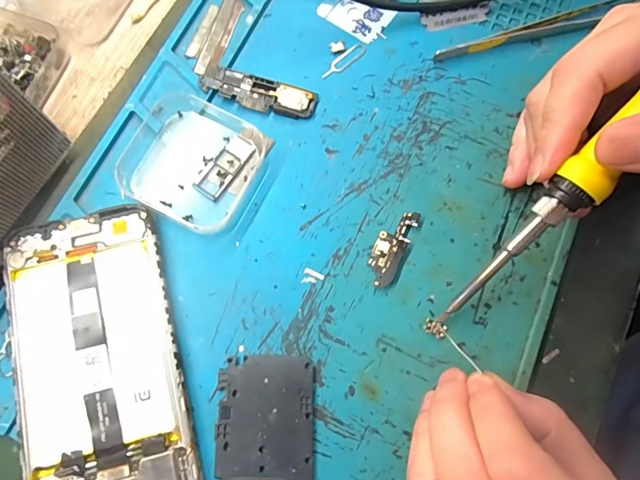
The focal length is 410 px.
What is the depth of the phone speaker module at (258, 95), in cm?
23.5
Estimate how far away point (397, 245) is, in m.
0.209
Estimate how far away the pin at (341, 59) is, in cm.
24.3
